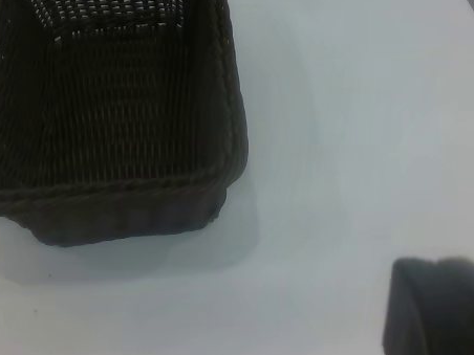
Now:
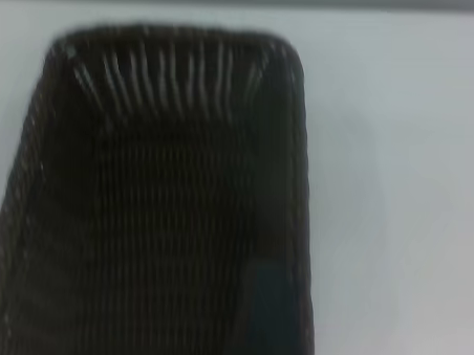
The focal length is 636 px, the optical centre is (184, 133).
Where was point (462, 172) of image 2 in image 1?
[369, 40]
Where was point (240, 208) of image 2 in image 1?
[181, 82]
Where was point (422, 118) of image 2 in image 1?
[330, 7]
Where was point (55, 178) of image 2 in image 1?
[11, 61]
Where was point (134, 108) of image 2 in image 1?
[78, 19]
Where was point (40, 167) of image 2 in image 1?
out of view
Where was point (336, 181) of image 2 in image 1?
[262, 60]
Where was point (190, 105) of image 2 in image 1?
[127, 10]
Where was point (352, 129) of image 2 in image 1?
[273, 21]
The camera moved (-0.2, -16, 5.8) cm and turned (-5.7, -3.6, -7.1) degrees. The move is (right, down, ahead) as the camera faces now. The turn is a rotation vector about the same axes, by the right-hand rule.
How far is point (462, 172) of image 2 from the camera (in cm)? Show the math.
In image 1: (369, 40)
Lens distortion: small
With the camera's turn undone = (369, 40) rotated by (5.7, 3.6, 7.1) degrees = (432, -1)
Disparity in y = -1 − 172 = -173 px
Pixels from centre = -1 − 133 = -134 px
Depth = (focal length × move down − pixels from centre × move ahead) ÷ disparity = (636 × (-16) − (-134) × 5.8) ÷ (-173) = (-10176 − (-777.2)) ÷ (-173) = -9398.8 ÷ (-173) = 54.3 cm
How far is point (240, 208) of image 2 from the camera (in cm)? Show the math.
In image 1: (181, 82)
Lens distortion: small
With the camera's turn undone = (181, 82) rotated by (5.7, 3.6, 7.1) degrees = (232, 20)
Disparity in y = 20 − 208 = -188 px
Pixels from centre = 20 − 133 = -113 px
Depth = (focal length × move down − pixels from centre × move ahead) ÷ disparity = (636 × (-16) − (-113) × 5.8) ÷ (-188) = (-10176 − (-655.4)) ÷ (-188) = -9520.6 ÷ (-188) = 50.6 cm
